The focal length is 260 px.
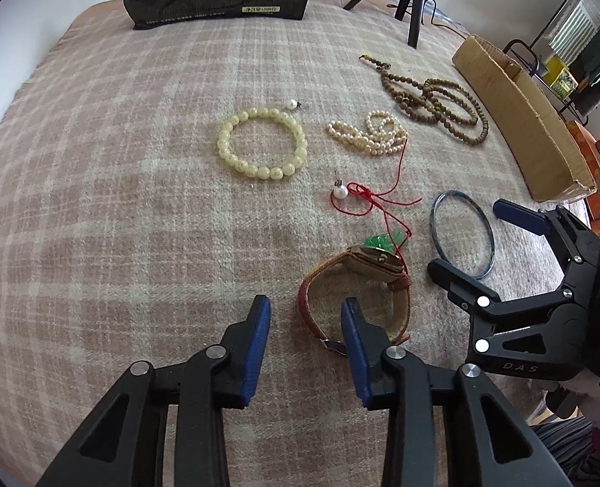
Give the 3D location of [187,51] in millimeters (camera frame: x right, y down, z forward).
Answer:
(-111, -187, 181)

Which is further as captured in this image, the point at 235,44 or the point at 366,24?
the point at 366,24

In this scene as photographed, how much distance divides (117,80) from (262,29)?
0.539ft

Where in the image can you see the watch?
(357, 292)

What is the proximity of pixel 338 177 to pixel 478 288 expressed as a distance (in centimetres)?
10.9

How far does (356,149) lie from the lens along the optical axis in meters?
0.168

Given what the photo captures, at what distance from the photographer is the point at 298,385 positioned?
118 millimetres

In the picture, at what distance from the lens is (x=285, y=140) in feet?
0.527

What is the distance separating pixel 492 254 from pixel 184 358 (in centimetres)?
22.2

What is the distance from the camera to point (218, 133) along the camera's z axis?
15.4 centimetres

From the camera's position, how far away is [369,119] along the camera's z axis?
17.7 cm

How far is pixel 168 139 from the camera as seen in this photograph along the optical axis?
147 mm

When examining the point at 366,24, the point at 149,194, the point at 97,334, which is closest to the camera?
the point at 97,334

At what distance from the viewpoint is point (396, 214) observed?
0.515 ft

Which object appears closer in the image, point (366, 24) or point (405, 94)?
point (405, 94)

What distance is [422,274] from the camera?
0.148 metres

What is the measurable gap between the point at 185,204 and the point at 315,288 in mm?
87

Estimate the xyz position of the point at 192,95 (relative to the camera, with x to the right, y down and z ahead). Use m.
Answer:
(-0.083, -0.114, 0.162)
